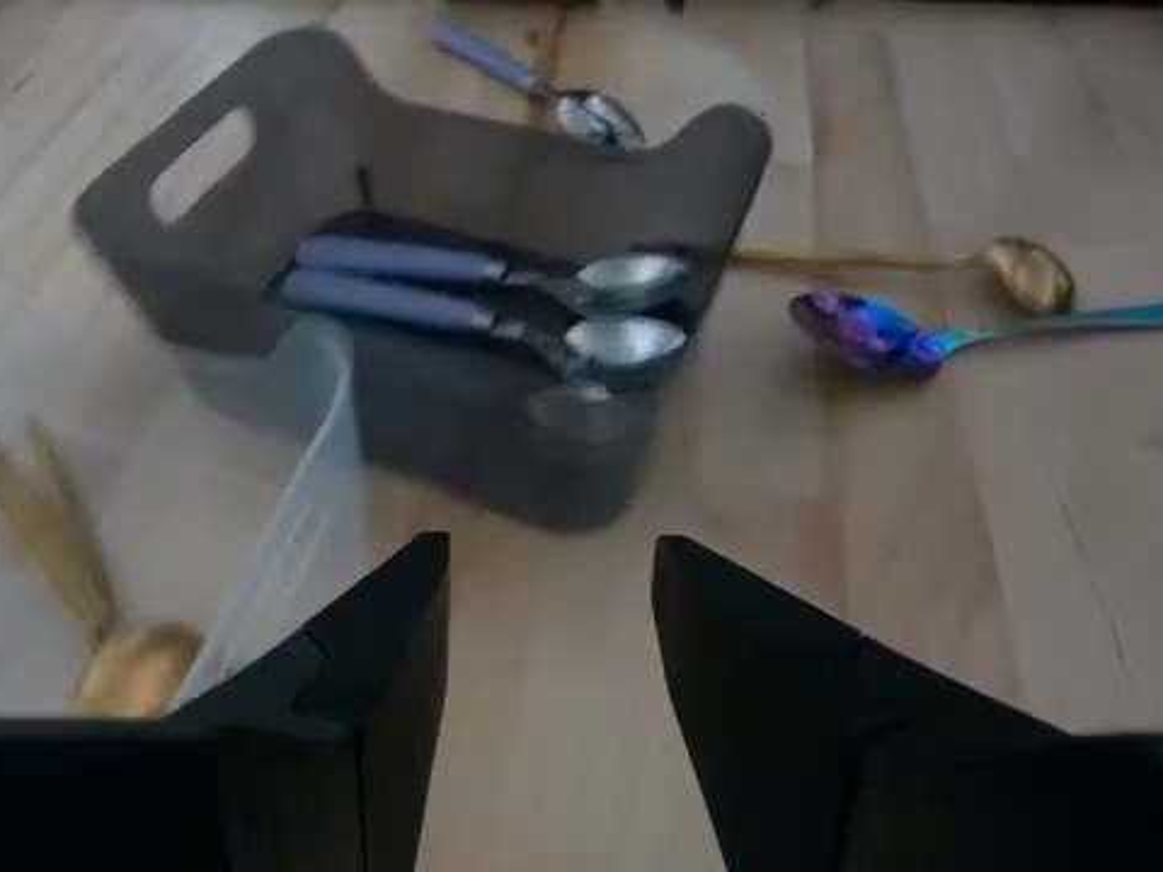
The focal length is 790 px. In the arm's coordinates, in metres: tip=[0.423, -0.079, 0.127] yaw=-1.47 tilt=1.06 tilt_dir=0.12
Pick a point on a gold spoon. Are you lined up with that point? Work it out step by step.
Gold spoon: at (1026, 265)
Spot straight below the gripper: (548, 826)
Error right in the image ≈ 0.195 m
Error up in the image ≈ 0.194 m
Image right, in the arm's axes = (cos(yaw), sin(yaw)) = (cos(-1.47), sin(-1.47)) = (0.101, -0.995)
Image up, in the arm's axes = (-sin(yaw), cos(yaw)) = (0.995, 0.101)
Move = error right × image right + error up × image up = 0.195 × (0.101, -0.995) + 0.194 × (0.995, 0.101) = (0.213, -0.174) m
Target = tip + move = (0.423, -0.079) + (0.213, -0.174) = (0.636, -0.253) m
Length of the move = √(0.213² + (-0.174)²) = 0.275 m
Lined up (within 0.02 m)? 0.275 ≥ 0.02, so no
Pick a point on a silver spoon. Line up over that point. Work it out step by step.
Silver spoon: at (599, 122)
Spot straight below the gripper: (548, 826)
Error right in the image ≈ 0.039 m
Error up in the image ≈ 0.314 m
Image right, in the arm's axes = (cos(yaw), sin(yaw)) = (cos(-1.47), sin(-1.47)) = (0.101, -0.995)
Image up, in the arm's axes = (-sin(yaw), cos(yaw)) = (0.995, 0.101)
Move = error right × image right + error up × image up = 0.039 × (0.101, -0.995) + 0.314 × (0.995, 0.101) = (0.316, -0.007) m
Target = tip + move = (0.423, -0.079) + (0.316, -0.007) = (0.739, -0.086) m
Length of the move = √(0.316² + (-0.007)²) = 0.316 m
Already lined up (within 0.02 m)? 0.316 ≥ 0.02, so no
